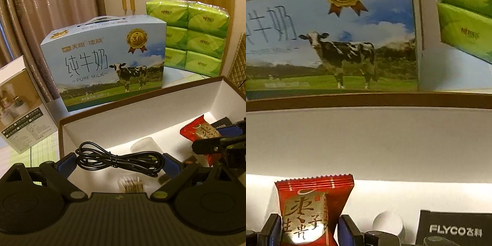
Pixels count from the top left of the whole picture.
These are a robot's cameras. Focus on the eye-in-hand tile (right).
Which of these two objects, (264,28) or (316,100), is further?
(264,28)

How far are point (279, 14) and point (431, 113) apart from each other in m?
0.213

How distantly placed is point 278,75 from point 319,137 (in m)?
0.169

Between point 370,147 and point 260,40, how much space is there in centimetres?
20.9

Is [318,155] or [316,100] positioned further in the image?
[318,155]

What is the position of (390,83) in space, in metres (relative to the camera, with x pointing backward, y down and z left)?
(-0.349, -0.050, -0.028)

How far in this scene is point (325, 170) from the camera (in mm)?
281

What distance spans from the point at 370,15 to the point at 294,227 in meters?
0.238

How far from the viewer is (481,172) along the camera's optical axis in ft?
0.837

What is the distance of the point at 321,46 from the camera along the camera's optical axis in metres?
0.325

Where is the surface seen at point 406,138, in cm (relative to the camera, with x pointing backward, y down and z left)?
(-23.4, 1.3, -3.2)

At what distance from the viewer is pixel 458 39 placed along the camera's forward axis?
1.417ft

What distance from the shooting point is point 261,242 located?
0.091 metres

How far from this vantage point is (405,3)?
0.269 metres

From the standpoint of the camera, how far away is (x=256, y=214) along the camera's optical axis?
271 mm

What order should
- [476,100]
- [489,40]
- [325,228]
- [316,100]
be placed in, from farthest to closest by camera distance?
1. [489,40]
2. [316,100]
3. [476,100]
4. [325,228]

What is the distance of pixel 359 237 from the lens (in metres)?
0.100
